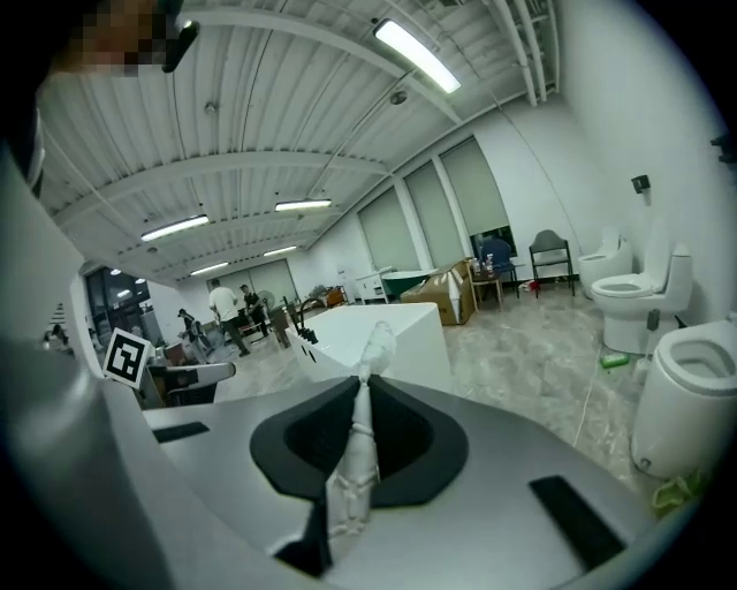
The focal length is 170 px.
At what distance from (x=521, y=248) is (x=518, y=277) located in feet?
1.529

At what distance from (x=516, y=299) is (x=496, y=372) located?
1.504 meters

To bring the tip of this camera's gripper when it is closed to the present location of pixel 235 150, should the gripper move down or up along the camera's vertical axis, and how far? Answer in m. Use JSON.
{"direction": "up", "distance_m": 1.835}

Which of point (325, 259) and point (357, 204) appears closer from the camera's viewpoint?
point (357, 204)

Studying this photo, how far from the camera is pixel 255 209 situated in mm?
3073

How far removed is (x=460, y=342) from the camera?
1.539 m

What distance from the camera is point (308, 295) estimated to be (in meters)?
5.515

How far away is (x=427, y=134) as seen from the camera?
234.5 cm

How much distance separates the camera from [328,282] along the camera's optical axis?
572.7cm

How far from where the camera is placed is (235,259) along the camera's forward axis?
14.708ft

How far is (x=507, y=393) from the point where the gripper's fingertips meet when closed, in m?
1.230

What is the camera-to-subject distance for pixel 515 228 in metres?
2.163

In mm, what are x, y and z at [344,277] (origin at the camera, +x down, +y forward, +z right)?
(-469, 5646, -842)

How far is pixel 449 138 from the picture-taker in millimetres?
2321

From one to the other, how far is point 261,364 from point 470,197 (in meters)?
4.517

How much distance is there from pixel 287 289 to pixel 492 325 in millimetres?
5616

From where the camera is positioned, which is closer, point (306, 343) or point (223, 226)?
point (306, 343)

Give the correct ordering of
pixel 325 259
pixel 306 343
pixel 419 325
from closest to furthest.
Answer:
pixel 419 325
pixel 306 343
pixel 325 259

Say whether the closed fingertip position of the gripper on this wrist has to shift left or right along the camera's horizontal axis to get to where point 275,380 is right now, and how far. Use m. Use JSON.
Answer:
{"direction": "left", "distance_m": 1.137}

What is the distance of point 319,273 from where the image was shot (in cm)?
564.0

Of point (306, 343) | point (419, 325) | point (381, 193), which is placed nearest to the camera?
point (419, 325)

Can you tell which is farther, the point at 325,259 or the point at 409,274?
the point at 325,259

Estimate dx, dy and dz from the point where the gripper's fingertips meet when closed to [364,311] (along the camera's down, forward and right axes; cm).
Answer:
(12.4, 140.9, -4.7)

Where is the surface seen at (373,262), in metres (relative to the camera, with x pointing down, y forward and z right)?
(-0.826, 4.867, 0.085)

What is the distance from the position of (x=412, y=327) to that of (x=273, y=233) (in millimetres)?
5226

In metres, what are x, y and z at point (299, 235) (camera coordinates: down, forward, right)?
(-1.798, 5.261, -2.275)

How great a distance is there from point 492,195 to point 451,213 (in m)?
0.804
